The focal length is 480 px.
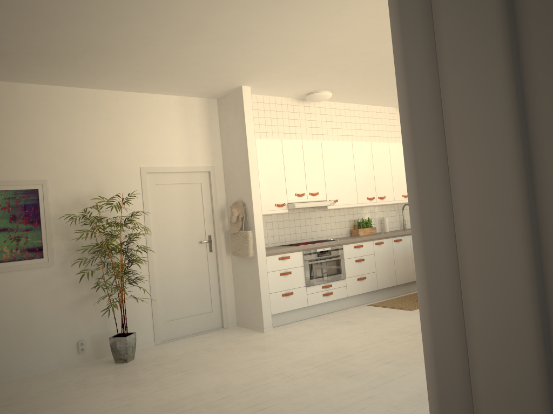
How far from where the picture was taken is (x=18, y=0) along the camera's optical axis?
3.17 meters

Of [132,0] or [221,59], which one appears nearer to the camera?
[132,0]

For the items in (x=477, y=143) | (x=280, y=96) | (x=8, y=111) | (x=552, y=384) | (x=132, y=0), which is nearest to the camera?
(x=552, y=384)

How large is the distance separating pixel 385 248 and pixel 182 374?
3.71 meters

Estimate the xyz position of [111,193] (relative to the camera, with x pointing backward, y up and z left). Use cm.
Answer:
(-525, 11, 181)

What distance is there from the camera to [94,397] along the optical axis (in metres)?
3.86

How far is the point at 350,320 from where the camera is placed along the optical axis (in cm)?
576

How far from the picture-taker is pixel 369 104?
285 inches

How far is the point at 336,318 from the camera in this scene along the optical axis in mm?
5949

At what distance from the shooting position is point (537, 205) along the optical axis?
43cm

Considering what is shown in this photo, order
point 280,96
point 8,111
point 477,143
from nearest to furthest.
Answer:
point 477,143, point 8,111, point 280,96

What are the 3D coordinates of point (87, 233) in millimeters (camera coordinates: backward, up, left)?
(-4659, -289, 1836)

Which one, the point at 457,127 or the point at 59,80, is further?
the point at 59,80

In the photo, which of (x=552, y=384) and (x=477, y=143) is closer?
(x=552, y=384)

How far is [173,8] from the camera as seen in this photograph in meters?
3.49

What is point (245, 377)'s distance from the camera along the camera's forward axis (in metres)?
4.02

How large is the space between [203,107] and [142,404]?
143 inches

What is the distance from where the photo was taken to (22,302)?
4.67 m

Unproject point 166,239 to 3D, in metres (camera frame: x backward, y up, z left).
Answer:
(-5.62, -0.42, 1.30)

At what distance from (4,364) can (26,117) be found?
242cm

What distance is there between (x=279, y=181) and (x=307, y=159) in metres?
0.57

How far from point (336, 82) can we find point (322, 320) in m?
2.94

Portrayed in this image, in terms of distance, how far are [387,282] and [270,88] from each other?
3212mm
